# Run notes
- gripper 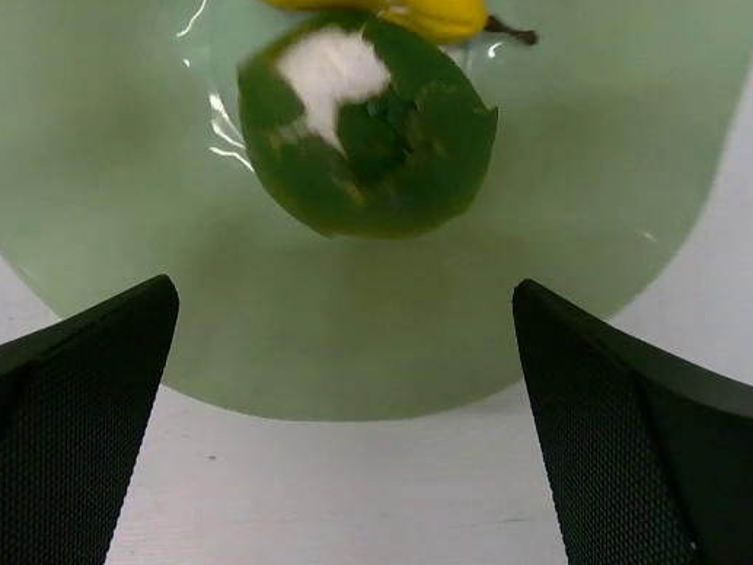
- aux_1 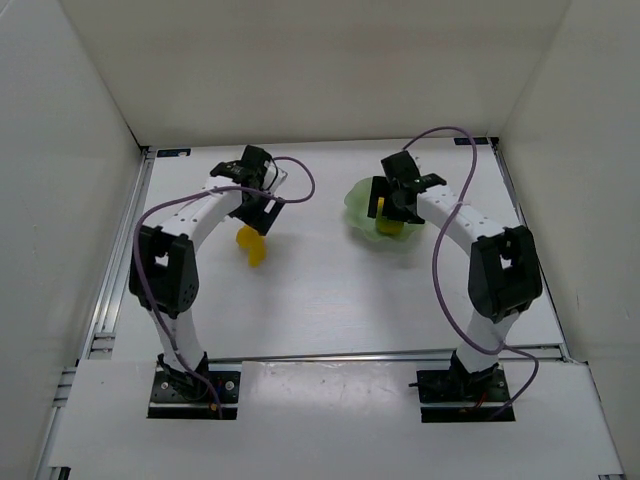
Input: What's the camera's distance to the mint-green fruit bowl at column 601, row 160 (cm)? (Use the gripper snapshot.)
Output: About 17.5cm from the camera.
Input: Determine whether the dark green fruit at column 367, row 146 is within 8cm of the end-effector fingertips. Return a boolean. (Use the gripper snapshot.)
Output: true
